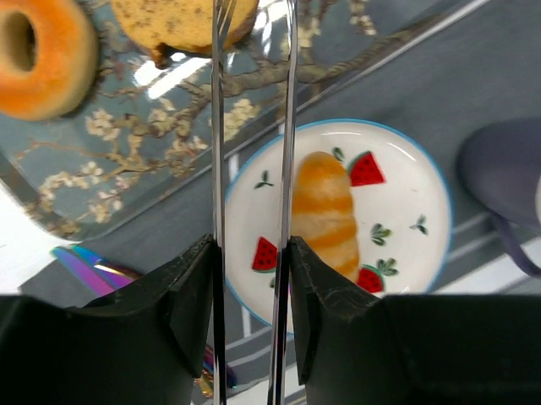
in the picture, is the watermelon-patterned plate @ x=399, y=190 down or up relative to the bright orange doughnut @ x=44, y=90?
down
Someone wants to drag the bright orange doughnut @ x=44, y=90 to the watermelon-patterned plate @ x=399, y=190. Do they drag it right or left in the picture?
right
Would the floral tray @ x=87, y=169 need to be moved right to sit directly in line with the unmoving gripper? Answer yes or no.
Yes
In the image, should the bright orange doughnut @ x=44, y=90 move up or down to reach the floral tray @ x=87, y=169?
down
